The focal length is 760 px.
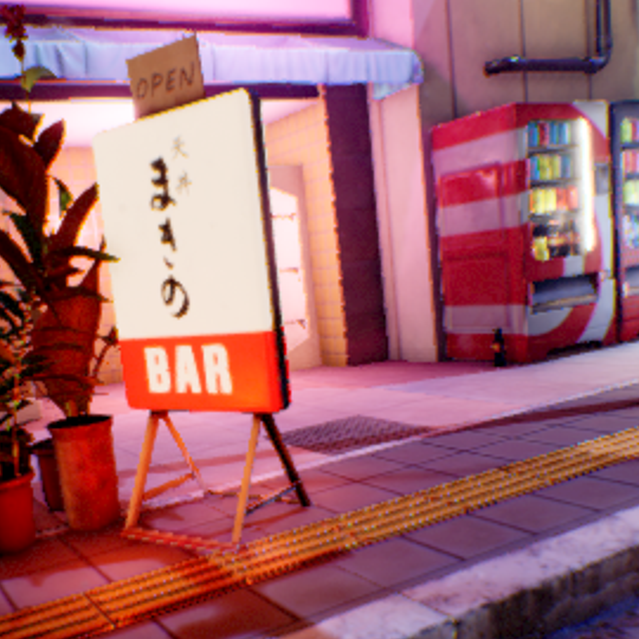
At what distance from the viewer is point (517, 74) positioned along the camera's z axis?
309 inches

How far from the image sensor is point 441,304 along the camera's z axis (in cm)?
730

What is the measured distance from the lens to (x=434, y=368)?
22.8ft

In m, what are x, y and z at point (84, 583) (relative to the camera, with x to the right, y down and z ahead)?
(-0.85, 0.96, 2.56)

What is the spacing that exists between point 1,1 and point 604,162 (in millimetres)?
5049

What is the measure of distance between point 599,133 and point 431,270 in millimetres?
1732

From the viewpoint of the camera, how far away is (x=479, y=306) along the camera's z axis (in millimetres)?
6896

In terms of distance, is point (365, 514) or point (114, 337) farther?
point (114, 337)

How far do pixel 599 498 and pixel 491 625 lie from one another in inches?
42.2

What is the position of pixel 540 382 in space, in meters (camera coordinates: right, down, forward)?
(1.55, 0.49, 5.81)

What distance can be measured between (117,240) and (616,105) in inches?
212

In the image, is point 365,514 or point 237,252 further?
point 365,514

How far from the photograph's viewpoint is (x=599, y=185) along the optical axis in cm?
700

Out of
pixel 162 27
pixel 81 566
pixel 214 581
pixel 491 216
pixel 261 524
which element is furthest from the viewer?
pixel 491 216

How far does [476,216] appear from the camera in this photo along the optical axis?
682cm

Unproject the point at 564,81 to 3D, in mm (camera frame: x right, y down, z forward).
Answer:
(2316, -2293, 8231)

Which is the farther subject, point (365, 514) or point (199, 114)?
point (365, 514)

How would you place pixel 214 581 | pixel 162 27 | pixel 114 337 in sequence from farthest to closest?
pixel 162 27, pixel 114 337, pixel 214 581

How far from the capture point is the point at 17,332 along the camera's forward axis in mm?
2930

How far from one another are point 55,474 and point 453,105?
5.36 m

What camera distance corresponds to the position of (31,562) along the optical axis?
279cm

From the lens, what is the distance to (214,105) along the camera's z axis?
112 inches

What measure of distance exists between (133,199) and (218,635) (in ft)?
5.83
